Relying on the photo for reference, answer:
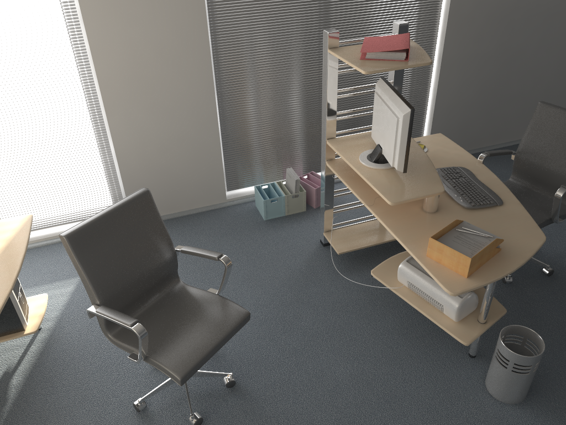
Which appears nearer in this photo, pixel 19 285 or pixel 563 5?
pixel 19 285

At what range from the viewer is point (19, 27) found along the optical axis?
3091 millimetres

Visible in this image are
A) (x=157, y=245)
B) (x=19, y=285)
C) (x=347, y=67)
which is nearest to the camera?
(x=157, y=245)

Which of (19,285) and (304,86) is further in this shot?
(304,86)

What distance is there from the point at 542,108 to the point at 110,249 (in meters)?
2.80

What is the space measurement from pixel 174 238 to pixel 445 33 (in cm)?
280

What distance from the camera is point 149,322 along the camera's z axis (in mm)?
2428

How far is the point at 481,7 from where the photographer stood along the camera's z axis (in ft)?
13.4

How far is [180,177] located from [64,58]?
1.19 meters

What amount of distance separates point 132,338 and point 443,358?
5.65 ft

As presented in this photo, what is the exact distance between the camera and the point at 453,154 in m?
3.33

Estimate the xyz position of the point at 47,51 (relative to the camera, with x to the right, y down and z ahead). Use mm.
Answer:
(-1544, -1055, 3210)

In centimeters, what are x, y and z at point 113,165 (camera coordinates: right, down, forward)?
(-131, -36, 378)

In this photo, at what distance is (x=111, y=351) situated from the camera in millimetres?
2926

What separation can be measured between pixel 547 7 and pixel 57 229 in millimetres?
4588

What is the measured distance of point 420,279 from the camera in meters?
2.76

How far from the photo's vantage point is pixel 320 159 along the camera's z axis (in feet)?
14.5

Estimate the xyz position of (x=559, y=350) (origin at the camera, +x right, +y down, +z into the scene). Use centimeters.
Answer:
(160, 80, 284)

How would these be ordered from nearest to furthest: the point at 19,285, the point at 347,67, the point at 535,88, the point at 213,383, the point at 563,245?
the point at 213,383 < the point at 19,285 < the point at 563,245 < the point at 347,67 < the point at 535,88

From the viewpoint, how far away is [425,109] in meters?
4.53

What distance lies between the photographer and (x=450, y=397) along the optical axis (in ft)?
8.53

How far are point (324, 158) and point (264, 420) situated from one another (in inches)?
65.9

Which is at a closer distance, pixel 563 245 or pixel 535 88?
pixel 563 245
